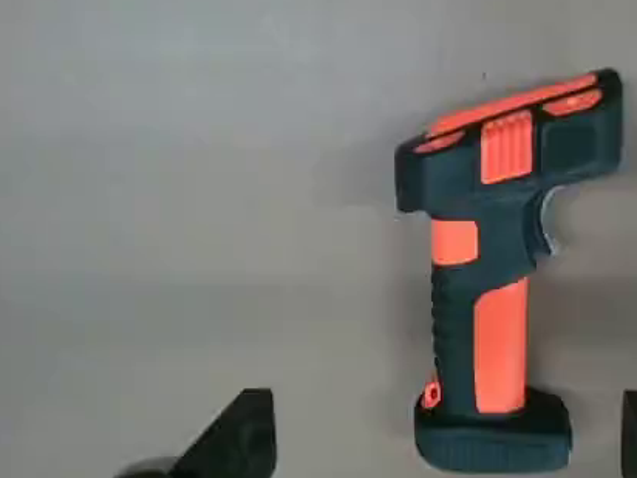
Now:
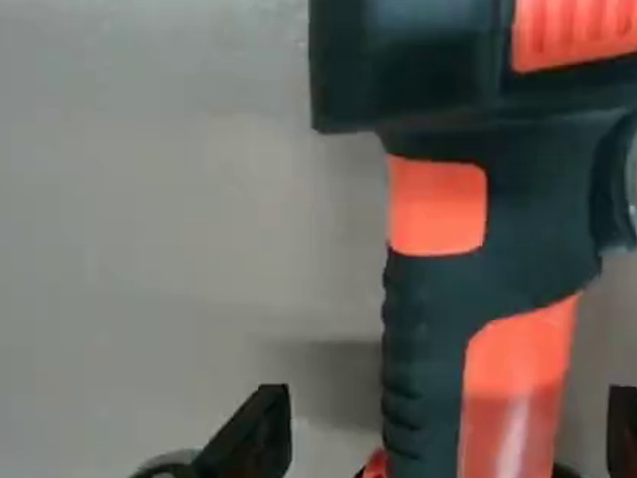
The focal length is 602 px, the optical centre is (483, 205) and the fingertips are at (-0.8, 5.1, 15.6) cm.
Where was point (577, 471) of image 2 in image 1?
[544, 390]
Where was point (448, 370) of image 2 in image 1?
[465, 322]
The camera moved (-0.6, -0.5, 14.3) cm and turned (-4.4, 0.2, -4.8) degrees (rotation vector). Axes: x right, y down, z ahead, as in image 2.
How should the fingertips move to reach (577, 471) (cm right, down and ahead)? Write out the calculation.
In image 1: (544, 390)
Lens distortion: small
Without the rotation = (544, 390) rotated by (4.4, -0.2, 4.8) degrees = (527, 345)
Disparity in y = 345 - 471 = -126 px
Pixels from centre = 345 - 205 = 140 px
Depth = (focal length × move down - pixels from centre × move ahead) / disparity = (602 × (-0.5) - 140 × 14.3) / (-126) = (-301 - 2002) / (-126) = -2303 / (-126) = 18.3 cm
Right of the camera = (x - centre x) × depth / focal length = (577 - 483) × 18.3 / 602 = 2.9 cm
Down from the camera = (y - centre y) × depth / focal length = (471 - 205) × 18.3 / 602 = 8.1 cm
Offset = (right, down, depth) - fingertips = (2.9, 8.1, 18.3) - (-0.8, 5.1, 15.6) = (3.7, 3.0, 2.7) cm
Would the fingertips close on that exact spot? no
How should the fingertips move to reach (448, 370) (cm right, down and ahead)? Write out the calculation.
In image 1: (465, 322)
Lens distortion: small
Without the rotation = (465, 322) rotated by (4.4, -0.2, 4.8) degrees = (455, 273)
Disparity in y = 273 - 370 = -97 px
Pixels from centre = 273 - 205 = 68 px
Depth = (focal length × move down - pixels from centre × move ahead) / disparity = (602 × (-0.5) - 68 × 14.3) / (-97) = (-301 - 972.4) / (-97) = -1273.4 / (-97) = 13.1 cm
Right of the camera = (x - centre x) × depth / focal length = (448 - 483) × 13.1 / 602 = -0.8 cm
Down from the camera = (y - centre y) × depth / focal length = (370 - 205) × 13.1 / 602 = 3.6 cm
Offset = (right, down, depth) - fingertips = (-0.8, 3.6, 13.1) - (-0.8, 5.1, 15.6) = (0.0, -1.5, -2.5) cm
Would the fingertips close on that exact spot? maybe
